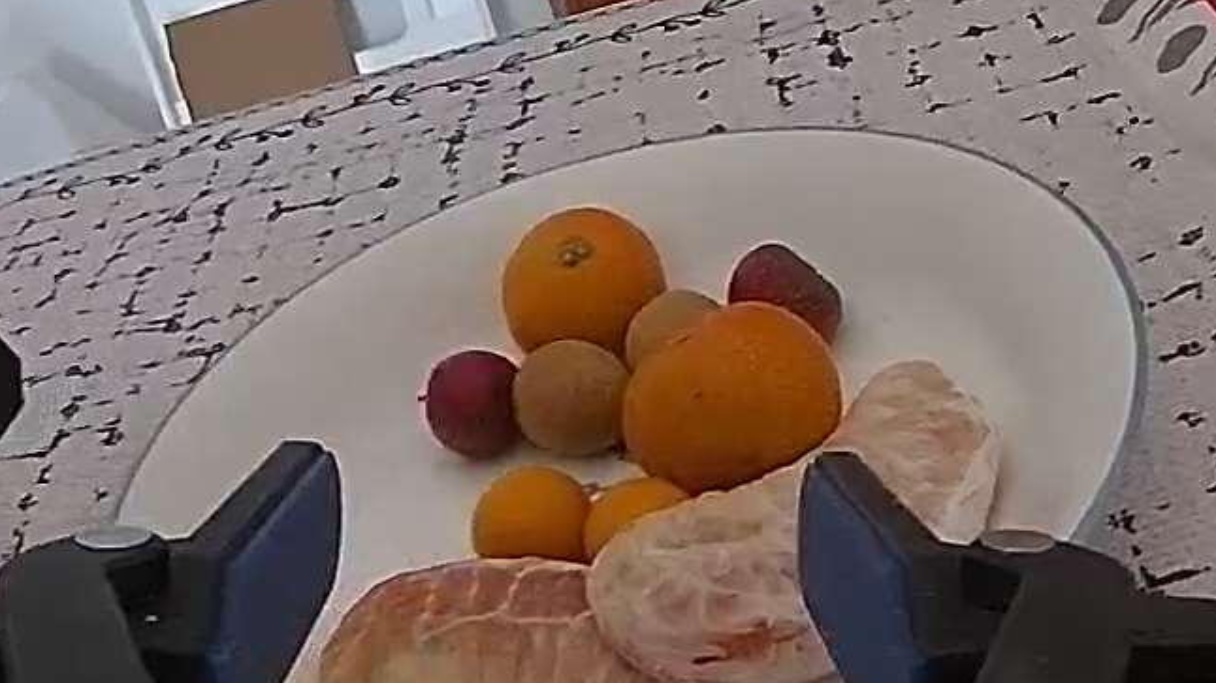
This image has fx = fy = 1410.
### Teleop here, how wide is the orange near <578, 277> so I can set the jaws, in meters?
Approx. 0.037 meters.

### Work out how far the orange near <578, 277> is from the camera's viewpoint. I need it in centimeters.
Approx. 31.4 centimeters.

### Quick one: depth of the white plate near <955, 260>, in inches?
Approx. 11.5 inches.

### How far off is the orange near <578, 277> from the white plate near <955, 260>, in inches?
Approx. 3.3 inches.

